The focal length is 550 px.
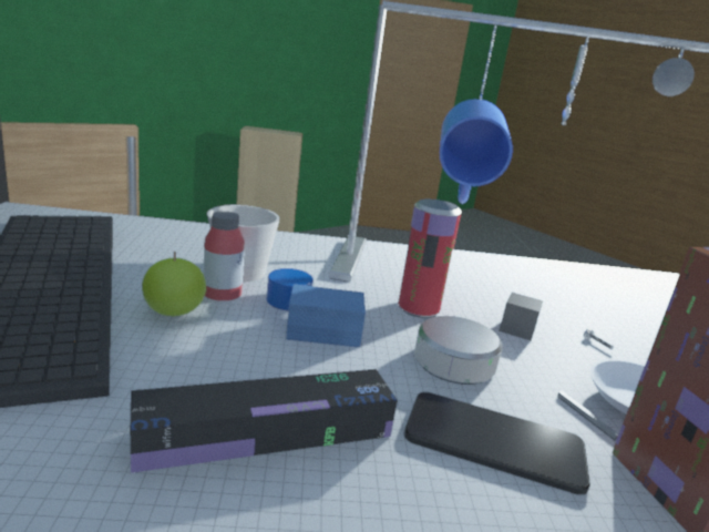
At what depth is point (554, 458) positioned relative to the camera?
43.0 cm

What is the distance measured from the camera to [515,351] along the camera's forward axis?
60.3cm

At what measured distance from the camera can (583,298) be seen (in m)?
0.777

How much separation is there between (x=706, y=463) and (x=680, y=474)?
0.025 metres

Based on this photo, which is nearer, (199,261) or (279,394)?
(279,394)

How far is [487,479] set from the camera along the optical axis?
411 mm

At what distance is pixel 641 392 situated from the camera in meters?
0.428

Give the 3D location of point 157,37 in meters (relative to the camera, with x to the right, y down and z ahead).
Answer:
(-0.915, -1.065, 2.540)

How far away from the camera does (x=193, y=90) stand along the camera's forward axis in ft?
8.988

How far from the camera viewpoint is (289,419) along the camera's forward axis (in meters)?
0.399

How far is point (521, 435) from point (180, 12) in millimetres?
2674

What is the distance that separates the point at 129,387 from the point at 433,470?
25.8cm

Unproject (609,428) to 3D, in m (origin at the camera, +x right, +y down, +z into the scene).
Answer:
(0.225, 0.143, 0.481)

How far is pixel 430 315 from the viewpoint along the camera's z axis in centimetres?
64.9

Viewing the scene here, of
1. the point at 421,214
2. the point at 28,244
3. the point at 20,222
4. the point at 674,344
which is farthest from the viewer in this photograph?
the point at 20,222

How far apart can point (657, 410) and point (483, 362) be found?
151mm

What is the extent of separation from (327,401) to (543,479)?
0.172m

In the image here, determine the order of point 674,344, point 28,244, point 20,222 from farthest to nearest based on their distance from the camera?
point 20,222 → point 28,244 → point 674,344

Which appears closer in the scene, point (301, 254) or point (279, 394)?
point (279, 394)

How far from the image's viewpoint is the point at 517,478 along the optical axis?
0.416 metres

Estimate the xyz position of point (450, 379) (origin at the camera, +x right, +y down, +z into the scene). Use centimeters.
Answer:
(9.2, 10.9, 52.3)

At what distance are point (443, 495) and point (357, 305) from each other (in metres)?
0.223

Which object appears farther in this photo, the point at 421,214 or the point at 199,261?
the point at 199,261
